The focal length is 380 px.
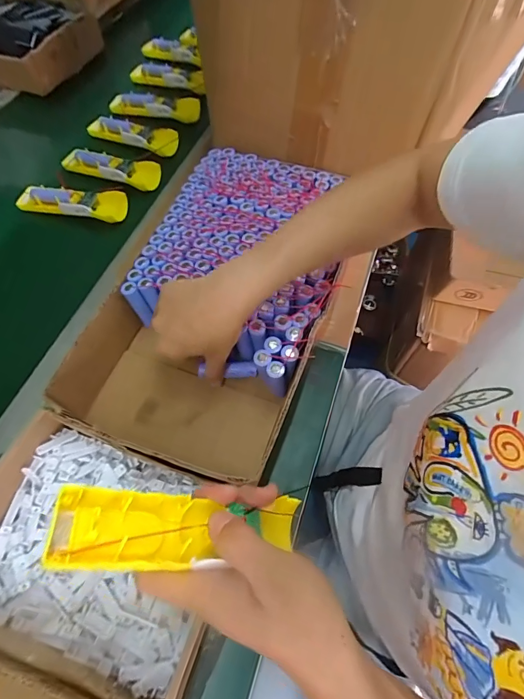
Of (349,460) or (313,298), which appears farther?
(349,460)

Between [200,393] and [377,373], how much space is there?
33.8 centimetres

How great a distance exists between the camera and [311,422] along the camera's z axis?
0.428m

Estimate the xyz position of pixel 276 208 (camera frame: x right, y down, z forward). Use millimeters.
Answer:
(18, -175, 468)

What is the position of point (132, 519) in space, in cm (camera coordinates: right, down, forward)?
(-7.7, 10.1, 22.5)

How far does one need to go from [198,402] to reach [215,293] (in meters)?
0.142

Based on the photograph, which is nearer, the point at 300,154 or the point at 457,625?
the point at 457,625

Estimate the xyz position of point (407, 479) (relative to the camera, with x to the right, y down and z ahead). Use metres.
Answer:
(0.113, 0.102, 0.295)

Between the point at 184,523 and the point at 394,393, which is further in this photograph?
the point at 394,393

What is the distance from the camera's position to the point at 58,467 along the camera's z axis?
35.5 cm

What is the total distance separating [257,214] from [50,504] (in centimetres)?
38.2

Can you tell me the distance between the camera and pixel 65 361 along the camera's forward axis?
1.227ft

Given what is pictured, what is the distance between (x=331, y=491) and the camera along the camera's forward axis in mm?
515

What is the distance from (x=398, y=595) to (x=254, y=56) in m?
0.548

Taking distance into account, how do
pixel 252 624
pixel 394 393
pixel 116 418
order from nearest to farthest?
pixel 252 624 → pixel 116 418 → pixel 394 393

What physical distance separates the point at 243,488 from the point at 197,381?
0.192m

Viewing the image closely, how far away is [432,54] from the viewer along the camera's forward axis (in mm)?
372

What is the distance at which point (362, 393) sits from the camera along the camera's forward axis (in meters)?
0.596

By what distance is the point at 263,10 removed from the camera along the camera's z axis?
1.264ft

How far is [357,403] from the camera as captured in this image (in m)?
0.589

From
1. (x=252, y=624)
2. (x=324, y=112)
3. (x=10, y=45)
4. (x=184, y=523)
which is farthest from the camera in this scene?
(x=10, y=45)

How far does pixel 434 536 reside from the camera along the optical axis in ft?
0.775

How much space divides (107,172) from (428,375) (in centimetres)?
74.0
